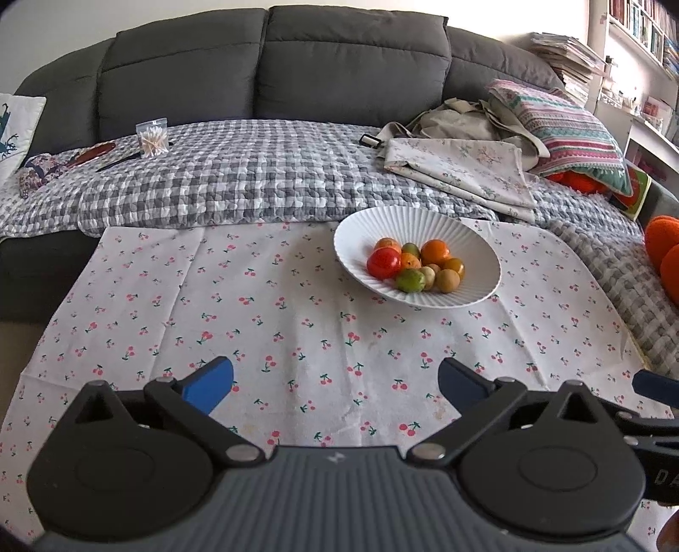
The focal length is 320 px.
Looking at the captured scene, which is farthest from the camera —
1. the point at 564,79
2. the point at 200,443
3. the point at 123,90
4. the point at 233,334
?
the point at 564,79

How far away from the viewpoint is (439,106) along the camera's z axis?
0.791 meters

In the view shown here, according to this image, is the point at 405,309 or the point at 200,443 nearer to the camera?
the point at 200,443

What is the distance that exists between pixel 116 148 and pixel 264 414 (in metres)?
0.884

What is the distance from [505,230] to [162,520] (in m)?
0.559

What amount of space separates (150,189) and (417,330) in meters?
0.458

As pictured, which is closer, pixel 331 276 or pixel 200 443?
pixel 200 443

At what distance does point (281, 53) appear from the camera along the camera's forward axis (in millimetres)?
766

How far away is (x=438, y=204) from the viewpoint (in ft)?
1.633

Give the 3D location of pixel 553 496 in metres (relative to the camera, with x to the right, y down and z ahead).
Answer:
(0.041, 0.040, 0.038)

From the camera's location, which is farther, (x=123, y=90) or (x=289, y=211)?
(x=123, y=90)

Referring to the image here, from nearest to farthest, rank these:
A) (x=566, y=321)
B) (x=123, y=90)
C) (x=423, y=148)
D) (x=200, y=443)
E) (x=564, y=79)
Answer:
(x=200, y=443)
(x=566, y=321)
(x=423, y=148)
(x=123, y=90)
(x=564, y=79)

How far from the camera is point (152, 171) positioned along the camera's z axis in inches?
18.28

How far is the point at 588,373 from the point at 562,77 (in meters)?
1.226

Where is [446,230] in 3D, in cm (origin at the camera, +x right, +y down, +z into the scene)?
(16.3, -8.1, 43.9)

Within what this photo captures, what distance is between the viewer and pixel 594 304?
348 millimetres

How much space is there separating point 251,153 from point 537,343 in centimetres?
54.2

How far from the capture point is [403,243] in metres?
0.436

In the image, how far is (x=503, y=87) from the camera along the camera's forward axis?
0.650m

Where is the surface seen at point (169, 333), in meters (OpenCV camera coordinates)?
(-0.178, 0.052, 0.305)

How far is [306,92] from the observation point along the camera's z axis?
0.798 metres

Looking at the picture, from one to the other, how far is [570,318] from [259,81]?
3.228ft

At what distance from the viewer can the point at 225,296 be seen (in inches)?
13.95
